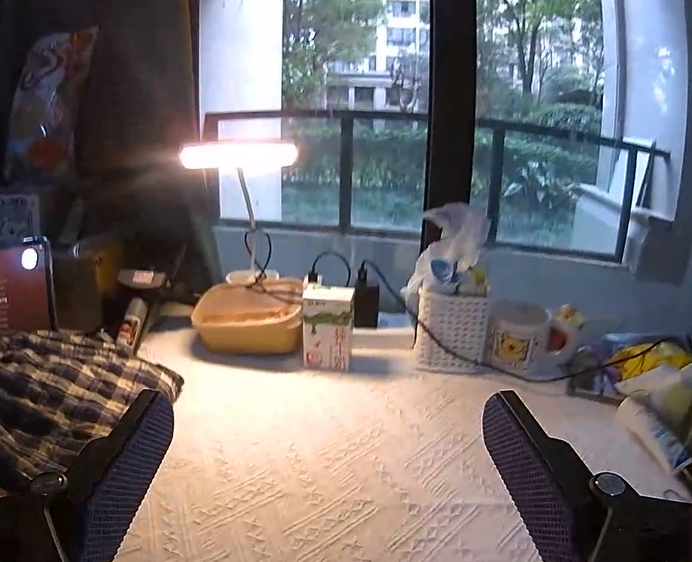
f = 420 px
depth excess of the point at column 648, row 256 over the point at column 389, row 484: 1402 mm.
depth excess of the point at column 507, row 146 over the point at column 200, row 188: 1366 mm.
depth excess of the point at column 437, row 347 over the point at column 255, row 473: 177 mm.
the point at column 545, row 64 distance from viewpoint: 2058 mm.
